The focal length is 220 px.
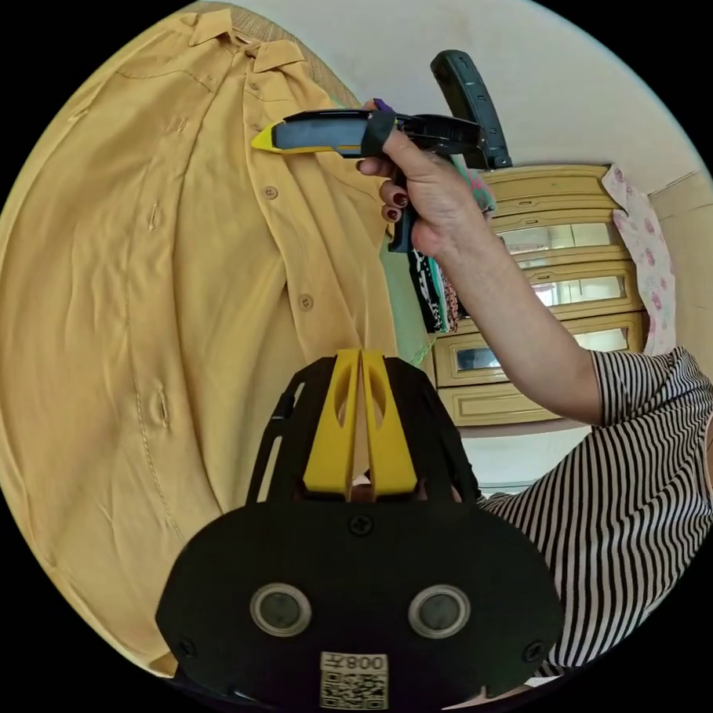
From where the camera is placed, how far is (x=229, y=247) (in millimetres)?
133

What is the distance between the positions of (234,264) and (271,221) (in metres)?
0.06

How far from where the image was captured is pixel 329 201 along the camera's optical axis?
0.744ft

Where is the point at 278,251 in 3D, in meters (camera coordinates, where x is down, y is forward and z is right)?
(-0.091, 0.171, -0.068)

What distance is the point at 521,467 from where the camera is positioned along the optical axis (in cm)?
142.2

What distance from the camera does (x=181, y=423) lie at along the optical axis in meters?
0.09

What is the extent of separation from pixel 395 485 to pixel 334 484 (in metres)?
0.02

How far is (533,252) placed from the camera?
3.556ft

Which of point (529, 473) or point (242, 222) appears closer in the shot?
point (242, 222)

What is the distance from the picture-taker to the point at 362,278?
0.29 m

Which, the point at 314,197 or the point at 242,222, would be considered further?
the point at 314,197

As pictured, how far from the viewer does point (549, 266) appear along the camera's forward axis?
1.06 m

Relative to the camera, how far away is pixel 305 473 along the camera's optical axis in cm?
6.4

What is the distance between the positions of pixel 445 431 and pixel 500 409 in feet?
5.99

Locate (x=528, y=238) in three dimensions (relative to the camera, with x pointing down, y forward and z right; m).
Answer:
(-0.771, 1.038, 1.104)

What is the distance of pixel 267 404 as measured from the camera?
0.491 ft

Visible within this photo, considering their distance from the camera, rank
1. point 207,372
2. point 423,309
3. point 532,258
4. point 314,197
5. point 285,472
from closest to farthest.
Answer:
point 285,472 → point 207,372 → point 314,197 → point 423,309 → point 532,258

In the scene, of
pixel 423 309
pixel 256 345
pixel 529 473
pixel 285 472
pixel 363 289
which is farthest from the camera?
pixel 529 473

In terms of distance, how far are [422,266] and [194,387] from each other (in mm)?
678

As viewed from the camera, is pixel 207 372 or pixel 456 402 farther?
pixel 456 402

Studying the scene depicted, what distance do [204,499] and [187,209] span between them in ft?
0.60

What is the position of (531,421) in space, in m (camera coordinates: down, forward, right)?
(0.529, 1.418, 1.436)
